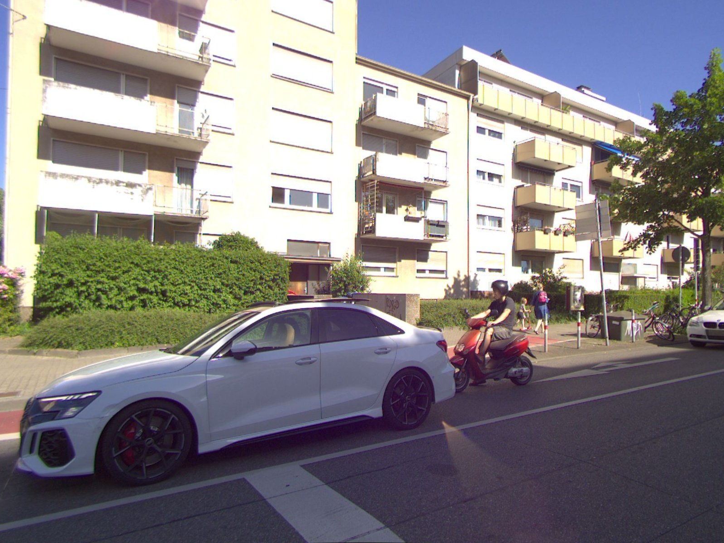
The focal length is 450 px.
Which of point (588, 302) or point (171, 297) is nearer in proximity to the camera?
point (171, 297)

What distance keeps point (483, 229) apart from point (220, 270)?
58.3 feet

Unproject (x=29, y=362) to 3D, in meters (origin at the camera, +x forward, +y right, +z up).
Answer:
(9.08, -6.73, -1.77)

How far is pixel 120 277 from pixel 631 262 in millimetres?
36938

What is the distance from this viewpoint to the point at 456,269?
84.3 feet

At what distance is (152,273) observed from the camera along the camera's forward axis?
508 inches

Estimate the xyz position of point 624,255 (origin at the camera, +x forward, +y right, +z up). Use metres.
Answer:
(35.08, 20.79, 1.23)

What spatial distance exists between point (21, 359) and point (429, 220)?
17700 millimetres

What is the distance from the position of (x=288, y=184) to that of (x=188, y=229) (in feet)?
15.6

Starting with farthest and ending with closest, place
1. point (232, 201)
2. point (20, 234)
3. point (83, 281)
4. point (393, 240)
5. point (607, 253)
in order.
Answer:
1. point (607, 253)
2. point (393, 240)
3. point (232, 201)
4. point (20, 234)
5. point (83, 281)

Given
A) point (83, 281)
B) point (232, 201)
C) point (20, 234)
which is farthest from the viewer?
point (232, 201)

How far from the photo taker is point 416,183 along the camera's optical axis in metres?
23.4

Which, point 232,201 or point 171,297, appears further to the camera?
point 232,201

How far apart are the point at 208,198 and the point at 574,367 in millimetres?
14630

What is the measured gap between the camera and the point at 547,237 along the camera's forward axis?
27.6 m

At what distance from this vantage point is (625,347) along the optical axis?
1128 centimetres

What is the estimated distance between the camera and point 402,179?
75.1ft

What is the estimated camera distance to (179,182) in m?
18.0

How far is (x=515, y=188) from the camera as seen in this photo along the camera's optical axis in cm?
2818

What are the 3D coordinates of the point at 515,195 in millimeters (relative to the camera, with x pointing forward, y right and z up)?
(28202, 9711, 4619)

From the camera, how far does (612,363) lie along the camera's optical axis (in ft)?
29.5

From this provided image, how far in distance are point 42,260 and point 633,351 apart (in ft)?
50.5

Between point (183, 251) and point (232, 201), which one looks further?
point (232, 201)
